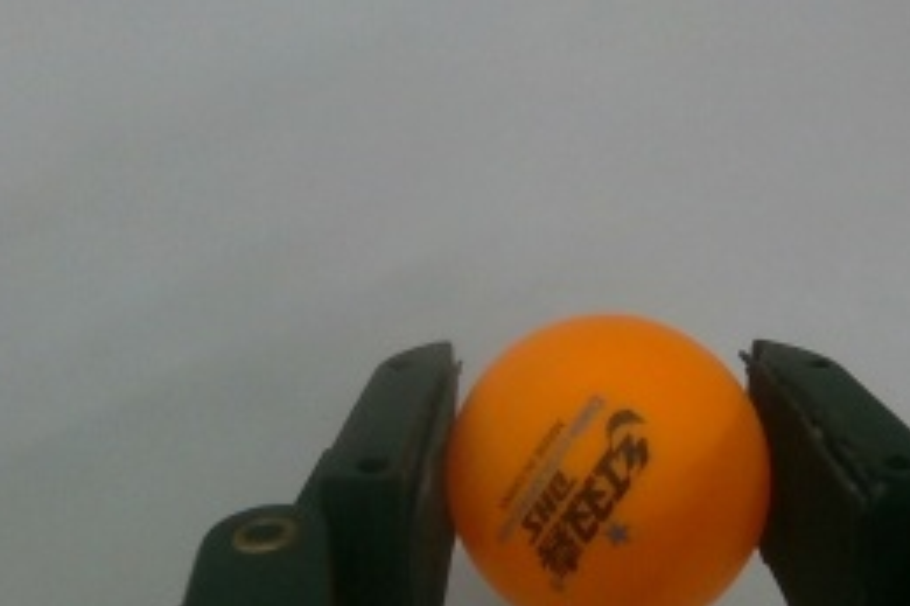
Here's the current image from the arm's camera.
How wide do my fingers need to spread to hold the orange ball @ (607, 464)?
36 mm
